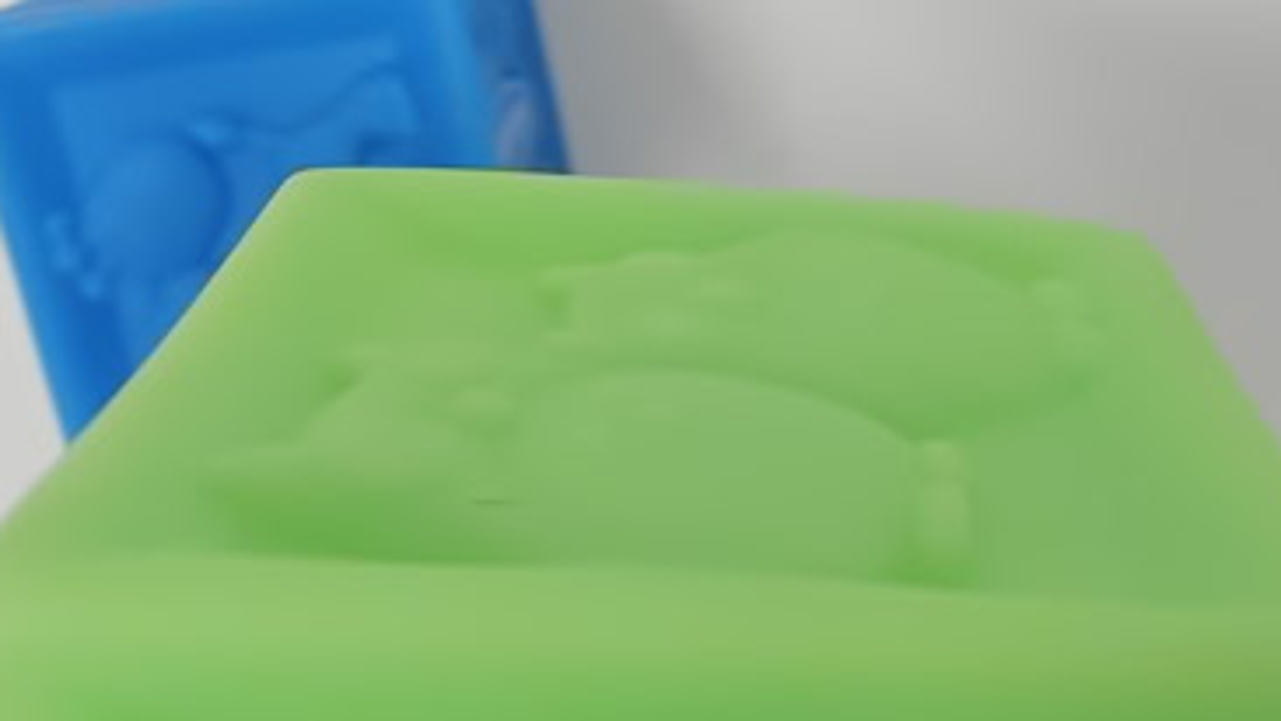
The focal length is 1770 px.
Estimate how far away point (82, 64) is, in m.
0.186
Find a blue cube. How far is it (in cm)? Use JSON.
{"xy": [145, 99], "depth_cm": 18.8}
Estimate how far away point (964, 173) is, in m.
0.238
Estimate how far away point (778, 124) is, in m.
0.237
